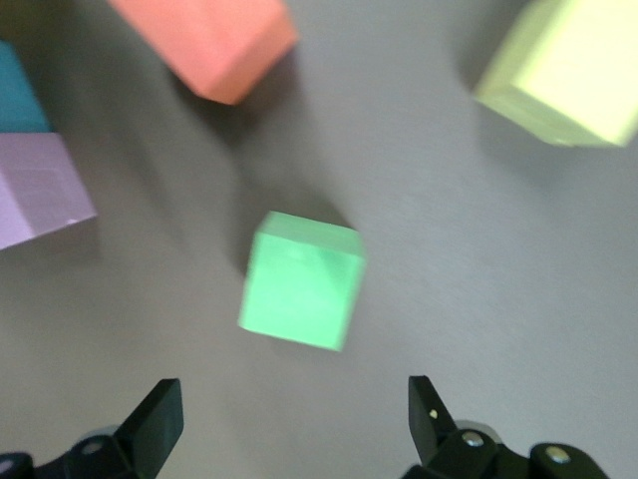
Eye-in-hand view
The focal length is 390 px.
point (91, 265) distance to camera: 0.280 meters
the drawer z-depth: not in the image
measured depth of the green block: 0.217 meters
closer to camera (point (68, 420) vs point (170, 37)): point (170, 37)
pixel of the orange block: (211, 40)
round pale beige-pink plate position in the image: not in frame
